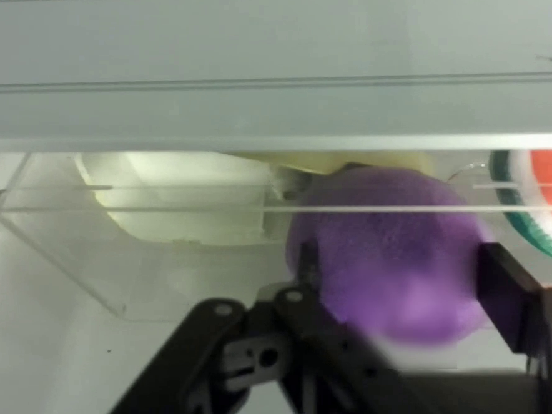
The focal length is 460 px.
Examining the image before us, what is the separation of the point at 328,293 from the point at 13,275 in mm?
154

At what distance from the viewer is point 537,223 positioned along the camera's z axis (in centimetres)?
17.0

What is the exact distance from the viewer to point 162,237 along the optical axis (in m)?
0.24

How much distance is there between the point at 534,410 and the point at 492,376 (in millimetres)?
11

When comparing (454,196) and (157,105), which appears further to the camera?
(454,196)

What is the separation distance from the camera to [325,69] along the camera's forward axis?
129mm

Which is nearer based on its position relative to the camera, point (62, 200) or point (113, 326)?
point (62, 200)

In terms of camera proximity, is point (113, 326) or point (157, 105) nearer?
point (157, 105)

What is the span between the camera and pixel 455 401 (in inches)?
3.38

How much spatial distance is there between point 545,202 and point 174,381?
142 mm

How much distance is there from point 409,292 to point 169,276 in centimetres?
14.6

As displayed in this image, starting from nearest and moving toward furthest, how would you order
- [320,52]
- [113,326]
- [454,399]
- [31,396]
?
[454,399] → [320,52] → [31,396] → [113,326]

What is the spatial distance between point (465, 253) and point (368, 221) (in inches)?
1.40

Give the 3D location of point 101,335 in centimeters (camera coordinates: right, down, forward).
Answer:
(-9.8, 7.2, 26.5)

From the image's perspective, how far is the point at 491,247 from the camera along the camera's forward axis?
15.2 cm

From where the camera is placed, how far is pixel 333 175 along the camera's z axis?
0.18 metres

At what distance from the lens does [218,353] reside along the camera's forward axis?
10.3cm

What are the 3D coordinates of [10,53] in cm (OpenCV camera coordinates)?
(-8.4, -4.9, 15.3)

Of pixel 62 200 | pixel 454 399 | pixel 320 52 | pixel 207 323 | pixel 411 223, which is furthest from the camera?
pixel 62 200

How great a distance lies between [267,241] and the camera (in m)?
0.25

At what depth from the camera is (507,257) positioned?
14.4cm

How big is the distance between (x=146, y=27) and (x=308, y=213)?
8.2cm

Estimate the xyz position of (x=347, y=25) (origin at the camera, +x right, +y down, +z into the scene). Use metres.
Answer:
(0.022, -0.056, 0.140)
